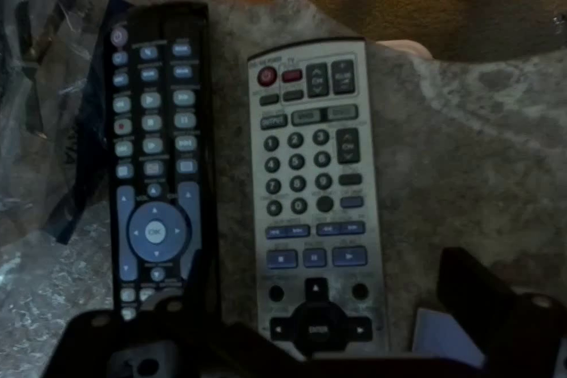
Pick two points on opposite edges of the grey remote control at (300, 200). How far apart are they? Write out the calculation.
Actual span ≈ 5.1 cm
Edge pixels: (254, 204), (375, 195)
Apparent span = sqrt((375 - 254)^2 + (204 - 195)^2) = 121 px
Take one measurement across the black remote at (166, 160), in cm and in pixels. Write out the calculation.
Actual span ≈ 4.2 cm
Edge pixels: (112, 163), (212, 158)
Apparent span = sqrt((212 - 112)^2 + (163 - 158)^2) = 100 px
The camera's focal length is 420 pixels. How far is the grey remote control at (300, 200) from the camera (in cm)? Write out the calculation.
Distance from the camera = focal length * actual span / apparent span = 420 * 5.1 / 121 = 17.7 cm
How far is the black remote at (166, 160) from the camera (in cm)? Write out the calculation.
Distance from the camera = focal length * actual span / apparent span = 420 * 4.2 / 100 = 17.6 cm
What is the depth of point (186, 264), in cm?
16.3
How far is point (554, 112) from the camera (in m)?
0.165
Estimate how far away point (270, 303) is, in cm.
18.4
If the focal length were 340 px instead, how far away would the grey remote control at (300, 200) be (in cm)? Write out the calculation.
Distance from the camera = focal length * actual span / apparent span = 340 * 5.1 / 121 = 14.3 cm
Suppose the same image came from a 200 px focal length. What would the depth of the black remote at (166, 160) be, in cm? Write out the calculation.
Distance from the camera = focal length * actual span / apparent span = 200 * 4.2 / 100 = 8.4 cm
